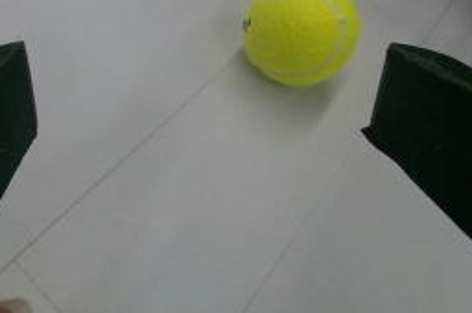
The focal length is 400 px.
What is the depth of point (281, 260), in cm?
19.8
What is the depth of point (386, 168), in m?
0.239
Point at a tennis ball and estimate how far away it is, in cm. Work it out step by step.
Location: (301, 23)
Edges: (244, 29), (358, 29)
Apparent size = 358 − 244 = 114 px
True size ≈ 6.2 cm
Distance = focal length × true size / apparent size = 400 × 6.2 / 114 = 21.8 cm
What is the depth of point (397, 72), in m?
0.089
